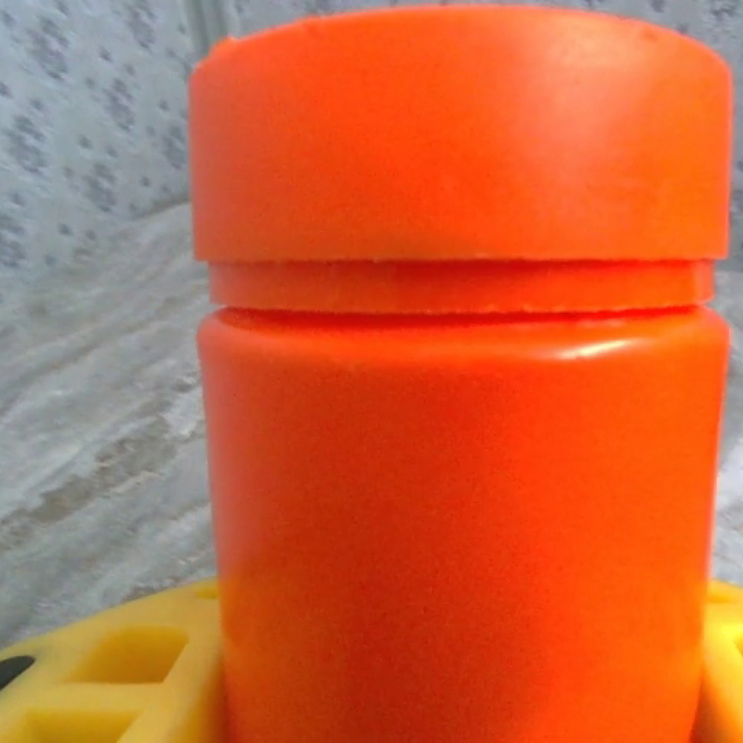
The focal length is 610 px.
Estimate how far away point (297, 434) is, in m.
0.046
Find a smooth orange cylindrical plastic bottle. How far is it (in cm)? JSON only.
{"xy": [460, 208], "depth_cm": 4.1}
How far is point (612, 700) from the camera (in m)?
0.051
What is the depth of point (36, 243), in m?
0.563
